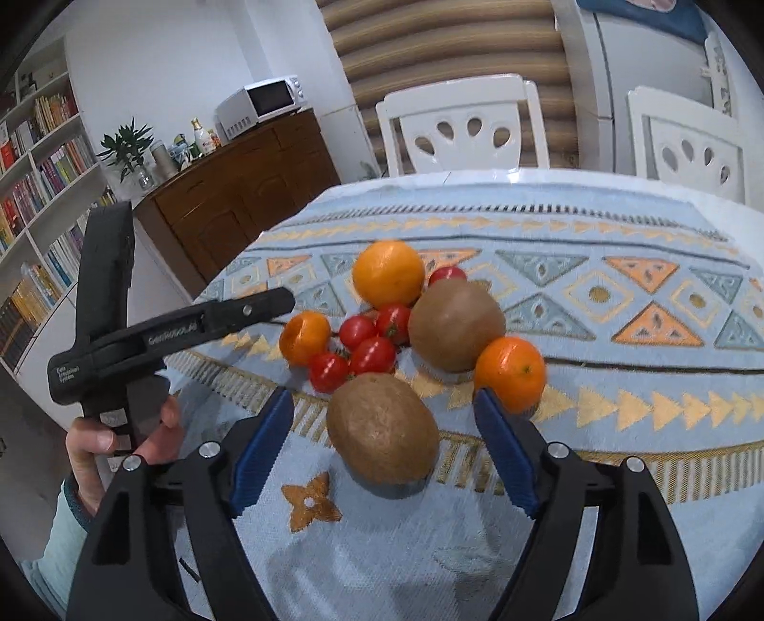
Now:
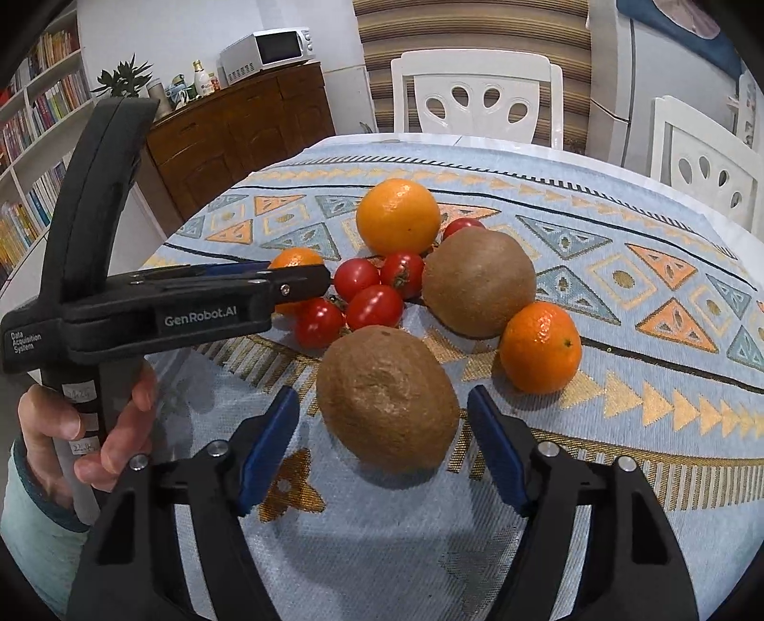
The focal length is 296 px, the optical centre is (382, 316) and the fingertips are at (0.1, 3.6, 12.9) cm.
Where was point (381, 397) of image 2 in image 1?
[369, 426]
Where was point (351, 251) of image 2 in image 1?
[354, 306]
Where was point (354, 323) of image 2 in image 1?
[357, 370]
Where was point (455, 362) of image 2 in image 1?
[440, 394]
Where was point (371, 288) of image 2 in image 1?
[369, 339]
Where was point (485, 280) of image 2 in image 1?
[454, 326]
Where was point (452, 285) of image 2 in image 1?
[428, 333]
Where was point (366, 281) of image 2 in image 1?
[364, 334]
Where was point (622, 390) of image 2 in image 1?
[595, 400]
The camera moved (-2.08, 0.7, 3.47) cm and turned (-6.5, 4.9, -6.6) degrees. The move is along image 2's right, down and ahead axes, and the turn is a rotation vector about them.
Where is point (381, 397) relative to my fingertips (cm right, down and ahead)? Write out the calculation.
Same point in image 1: (369, 426)
Lens distortion: small
With the camera's turn undone = (369, 426) rotated by (6.5, -4.9, 6.6) degrees = (334, 386)
Disparity in x = 334 - 381 = -47 px
Pixels from centre = 334 - 382 = -48 px
Depth = (focal length × move right - pixels from centre × move ahead) / disparity = (296 × (-2.08) - (-48) × 3.47) / (-47) = (-615.68 - (-166.56)) / (-47) = -449.12 / (-47) = 9.6 cm
Right of the camera = (x - centre x) × depth / focal length = (381 - 382) × 9.6 / 296 = 0.0 cm
Down from the camera = (y - centre y) × depth / focal length = (397 - 316) × 9.6 / 296 = 2.6 cm
Offset = (right, down, depth) - fingertips = (0.0, 2.6, 9.6) - (0.1, 3.6, 12.9) = (-0.1, -1.0, -3.3) cm
If I closed now, would that point be between the fingertips? maybe
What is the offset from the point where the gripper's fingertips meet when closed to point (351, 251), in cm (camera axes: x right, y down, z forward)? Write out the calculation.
Same point in image 1: (354, 306)
Lens distortion: small
With the camera's turn undone = (354, 306) rotated by (6.5, -4.9, 6.6) degrees = (331, 267)
Disparity in x = 331 - 351 = -20 px
Pixels from centre = 331 - 382 = -51 px
Depth = (focal length × move right - pixels from centre × move ahead) / disparity = (296 × (-2.08) - (-51) × 3.47) / (-20) = (-615.68 - (-176.97)) / (-20) = -438.71 / (-20) = 21.9 cm
Right of the camera = (x - centre x) × depth / focal length = (351 - 382) × 21.9 / 296 = -2.3 cm
Down from the camera = (y - centre y) × depth / focal length = (251 - 316) × 21.9 / 296 = -4.8 cm
Offset = (right, down, depth) - fingertips = (-2.3, -4.8, 21.9) - (0.1, 3.6, 12.9) = (-2.4, -8.4, 9.0) cm
If I closed now, would that point be between the fingertips? no
